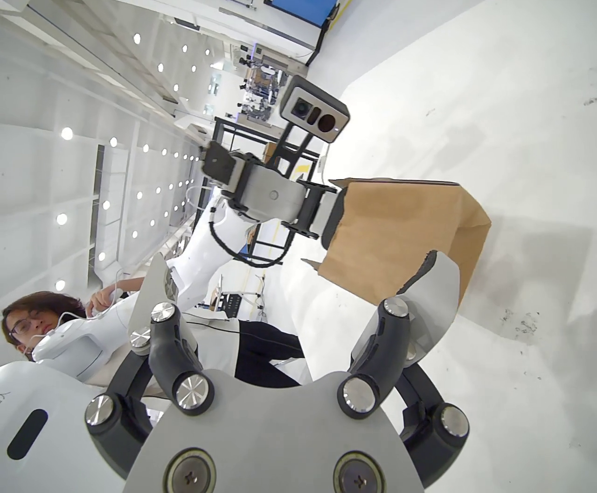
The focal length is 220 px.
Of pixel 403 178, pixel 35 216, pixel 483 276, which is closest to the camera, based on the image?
pixel 483 276

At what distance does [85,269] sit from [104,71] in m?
3.404

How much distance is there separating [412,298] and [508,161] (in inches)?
7.79

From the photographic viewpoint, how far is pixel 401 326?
2.73 inches

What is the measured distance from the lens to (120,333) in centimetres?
47.1

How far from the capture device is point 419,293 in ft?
0.254

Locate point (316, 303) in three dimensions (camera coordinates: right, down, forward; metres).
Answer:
(0.067, 0.138, 0.480)

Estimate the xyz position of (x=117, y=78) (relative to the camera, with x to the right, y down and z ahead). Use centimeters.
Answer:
(-270.5, -261.6, 347.1)

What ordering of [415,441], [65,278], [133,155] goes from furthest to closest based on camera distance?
[133,155] → [65,278] → [415,441]

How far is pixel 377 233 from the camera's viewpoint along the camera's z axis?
160 mm

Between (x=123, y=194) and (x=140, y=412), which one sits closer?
(x=140, y=412)

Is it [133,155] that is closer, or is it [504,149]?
[504,149]

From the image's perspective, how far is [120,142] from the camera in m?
4.231

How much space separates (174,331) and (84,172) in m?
4.984

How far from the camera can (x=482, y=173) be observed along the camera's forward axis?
0.197m

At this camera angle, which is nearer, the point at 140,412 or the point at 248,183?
the point at 140,412

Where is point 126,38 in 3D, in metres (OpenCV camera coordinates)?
(-2.486, -3.173, 3.278)

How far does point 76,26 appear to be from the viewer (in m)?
2.737

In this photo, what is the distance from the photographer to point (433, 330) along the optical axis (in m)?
0.074

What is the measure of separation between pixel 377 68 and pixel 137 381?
0.593 meters

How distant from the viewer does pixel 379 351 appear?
0.064 meters

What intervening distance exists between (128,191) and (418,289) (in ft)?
18.776

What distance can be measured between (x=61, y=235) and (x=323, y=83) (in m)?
4.653
